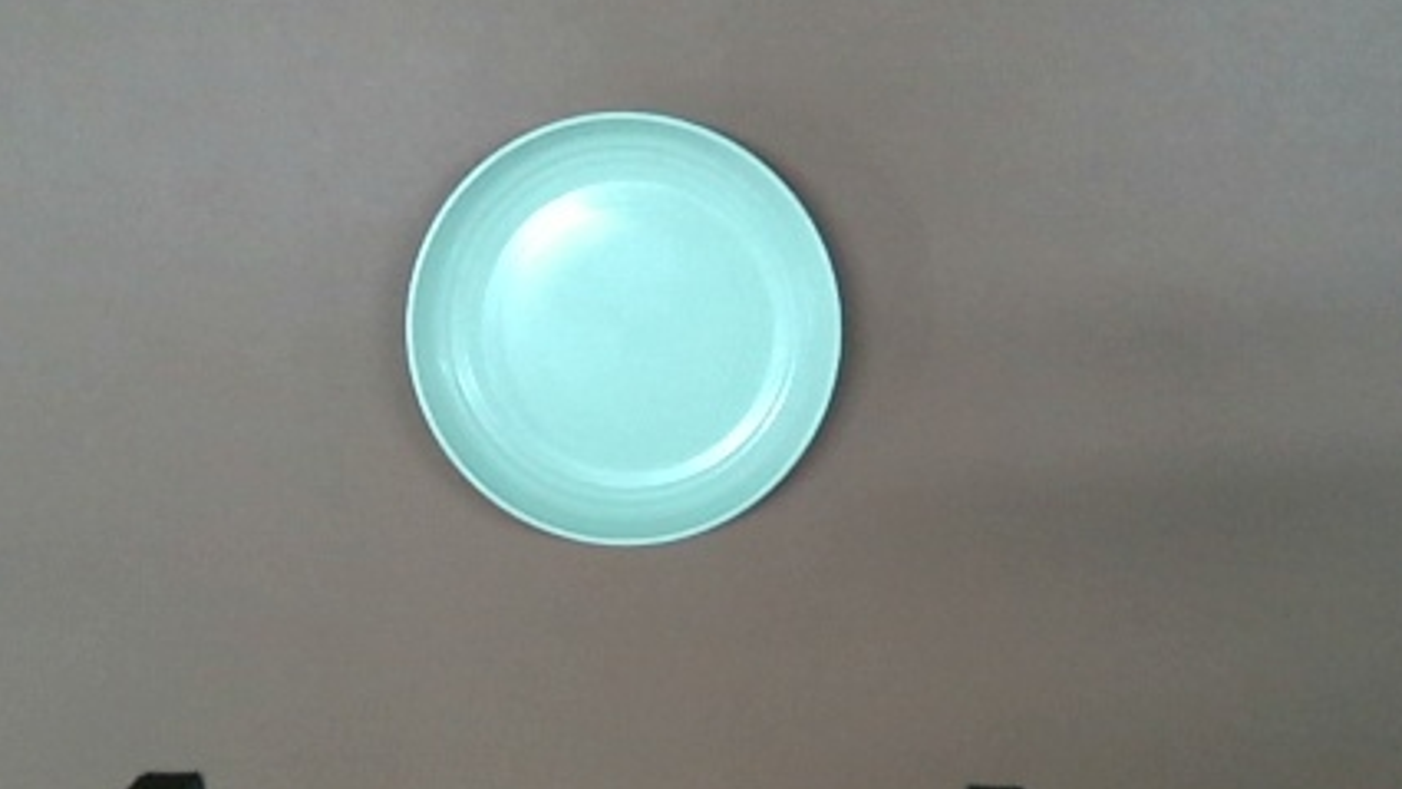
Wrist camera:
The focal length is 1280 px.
* **the mint-green plate est. width:** 8 in
* **the mint-green plate distance from viewpoint:** 24 in
